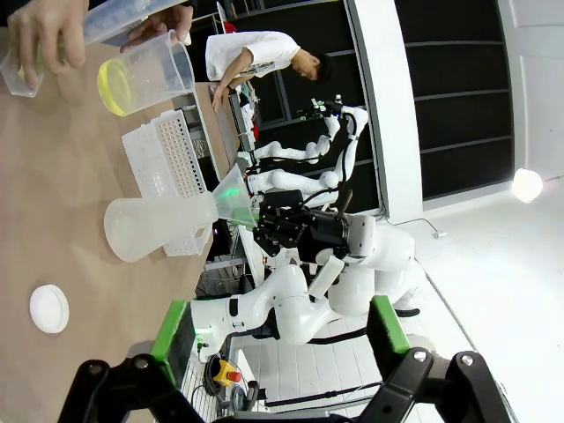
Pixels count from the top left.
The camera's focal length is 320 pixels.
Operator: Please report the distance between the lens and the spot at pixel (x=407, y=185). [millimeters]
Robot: The spot at pixel (x=407, y=185) sits about 4798 mm away.
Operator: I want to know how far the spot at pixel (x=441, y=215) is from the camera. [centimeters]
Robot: About 486.7 cm from the camera.
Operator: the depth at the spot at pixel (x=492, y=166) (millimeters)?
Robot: The camera is 4870 mm from the spot at pixel (x=492, y=166).
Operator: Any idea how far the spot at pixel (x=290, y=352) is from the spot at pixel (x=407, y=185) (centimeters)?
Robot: I get 316.6 cm.
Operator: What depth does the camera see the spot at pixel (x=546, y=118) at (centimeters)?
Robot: Roughly 370.4 cm from the viewpoint.
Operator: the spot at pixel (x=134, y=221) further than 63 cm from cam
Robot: nope
